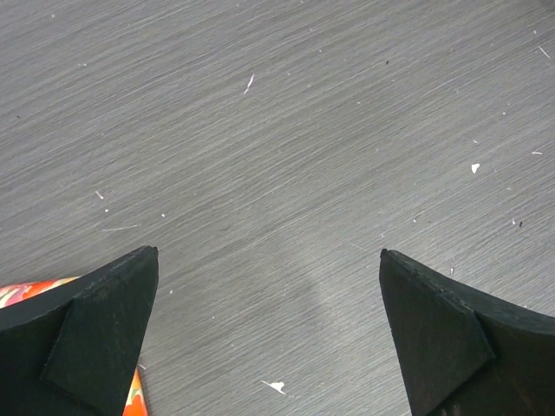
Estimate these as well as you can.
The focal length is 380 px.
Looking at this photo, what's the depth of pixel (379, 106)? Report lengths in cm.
Close to 38.0 centimetres.

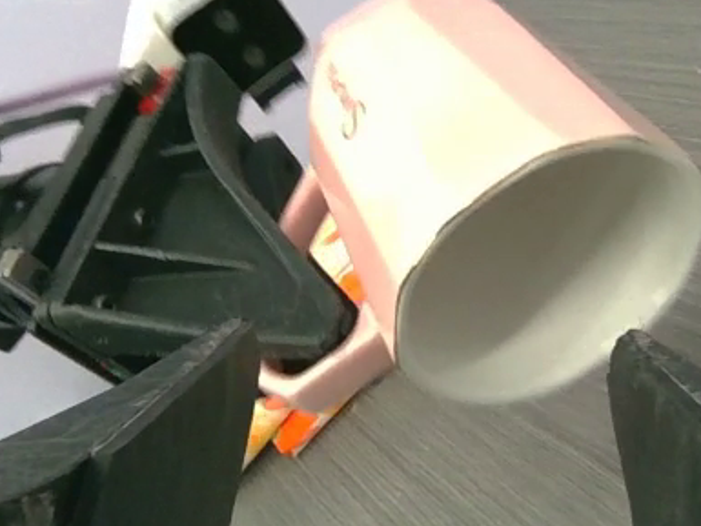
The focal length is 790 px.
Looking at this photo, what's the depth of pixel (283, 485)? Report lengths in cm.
Close to 50.9 centimetres.

